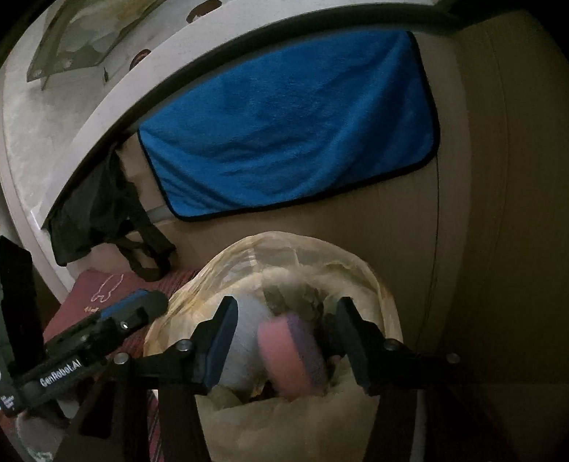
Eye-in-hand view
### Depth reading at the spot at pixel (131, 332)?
About 10.8 centimeters from the camera.

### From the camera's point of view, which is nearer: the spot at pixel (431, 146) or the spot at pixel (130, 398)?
Should be the spot at pixel (130, 398).

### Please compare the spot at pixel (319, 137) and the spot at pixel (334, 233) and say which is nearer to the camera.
Should be the spot at pixel (319, 137).

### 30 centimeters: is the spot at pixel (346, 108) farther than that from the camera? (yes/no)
no

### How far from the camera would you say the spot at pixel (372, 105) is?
The camera is 17.9 centimeters from the spot at pixel (372, 105).

